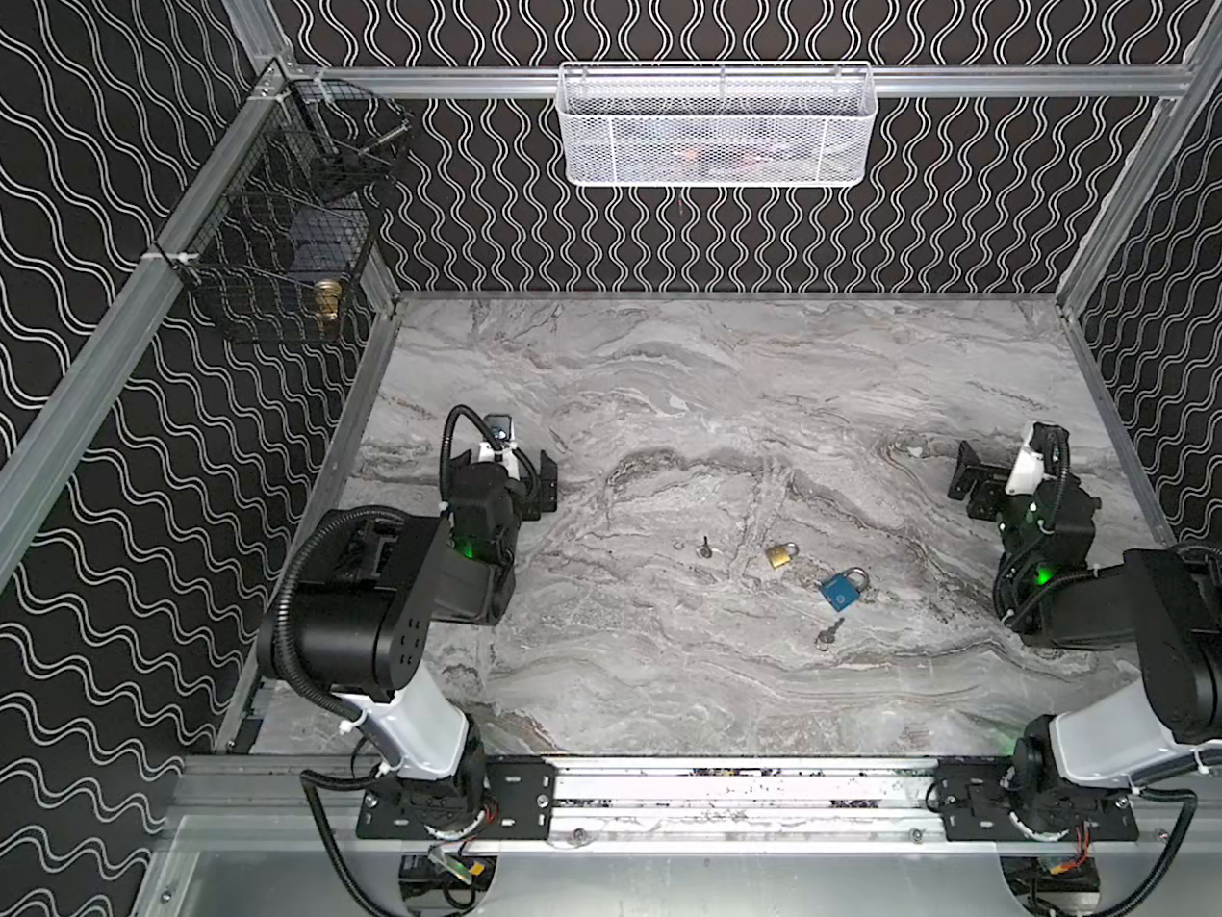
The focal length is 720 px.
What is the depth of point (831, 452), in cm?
103.3
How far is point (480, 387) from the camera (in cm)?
110.6
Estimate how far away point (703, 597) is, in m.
0.900
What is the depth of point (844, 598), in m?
0.887
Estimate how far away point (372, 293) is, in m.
1.225
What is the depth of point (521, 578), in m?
0.916
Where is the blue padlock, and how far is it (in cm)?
(845, 590), 89.9 cm
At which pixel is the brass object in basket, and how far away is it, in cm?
(326, 289), 82.6 cm
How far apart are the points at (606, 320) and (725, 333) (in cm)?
19.9
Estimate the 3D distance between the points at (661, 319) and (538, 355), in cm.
20.9
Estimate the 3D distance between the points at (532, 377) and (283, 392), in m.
0.339
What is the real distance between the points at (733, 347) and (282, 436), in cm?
65.8
